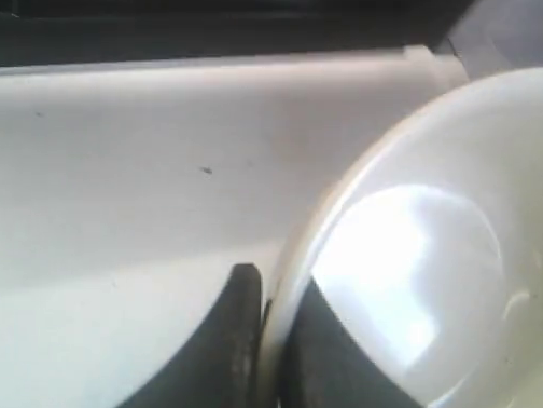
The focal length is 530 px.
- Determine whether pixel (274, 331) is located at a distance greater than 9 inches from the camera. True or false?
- False
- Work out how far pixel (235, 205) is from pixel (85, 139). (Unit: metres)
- 0.094 metres
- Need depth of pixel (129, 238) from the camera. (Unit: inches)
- 11.2 inches
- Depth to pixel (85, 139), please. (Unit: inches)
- 12.0 inches
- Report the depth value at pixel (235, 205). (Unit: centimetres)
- 30.4 centimetres
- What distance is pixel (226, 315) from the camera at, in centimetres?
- 9.3 centimetres
